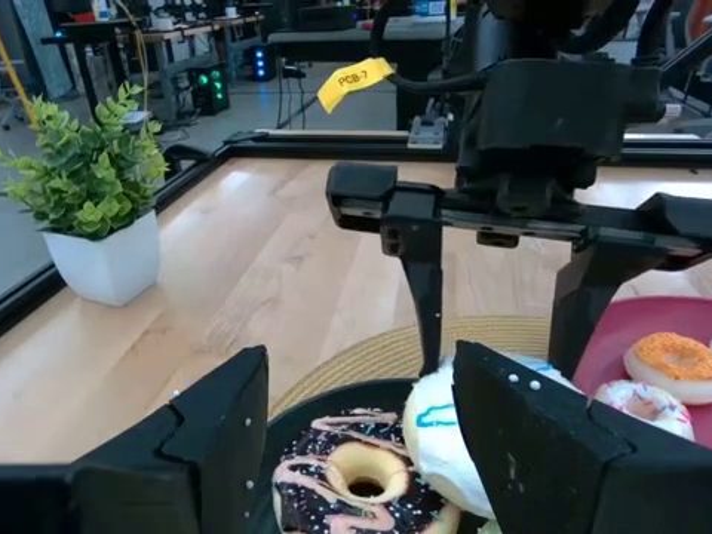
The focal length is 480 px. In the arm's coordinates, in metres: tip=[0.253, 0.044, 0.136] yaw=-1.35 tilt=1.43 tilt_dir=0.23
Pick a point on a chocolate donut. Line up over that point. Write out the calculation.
Chocolate donut: at (349, 490)
Where the gripper would land: below the image
Offset right in the image ≈ 0.001 m
Offset up in the image ≈ 0.063 m
Image right, in the arm's axes = (cos(yaw), sin(yaw)) = (cos(-1.35), sin(-1.35)) = (0.219, -0.976)
Image up, in the arm's axes = (-sin(yaw), cos(yaw)) = (0.976, 0.219)
Move = offset right * image right + offset up * image up = 0.001 * (0.219, -0.976) + 0.063 * (0.976, 0.219) = (0.062, 0.013) m
Target = tip + move = (0.253, 0.044) + (0.062, 0.013) = (0.315, 0.057) m
Distance to move = sqrt(0.062^2 + 0.013^2) = 0.063 m
Lined up before the move (within 0.02 m)? 0.063 >= 0.02, so no
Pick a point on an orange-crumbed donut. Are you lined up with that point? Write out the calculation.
Orange-crumbed donut: at (672, 353)
Where the gripper would land: below the image
Offset right in the image ≈ 0.200 m
Offset up in the image ≈ 0.142 m
Image right, in the arm's axes = (cos(yaw), sin(yaw)) = (cos(-1.35), sin(-1.35)) = (0.219, -0.976)
Image up, in the arm's axes = (-sin(yaw), cos(yaw)) = (0.976, 0.219)
Move = offset right * image right + offset up * image up = 0.200 * (0.219, -0.976) + 0.142 * (0.976, 0.219) = (0.182, -0.164) m
Target = tip + move = (0.253, 0.044) + (0.182, -0.164) = (0.435, -0.120) m
Distance to move = sqrt(0.182^2 + (-0.164)^2) = 0.245 m
Lined up (within 0.02 m)? 0.245 >= 0.02, so no
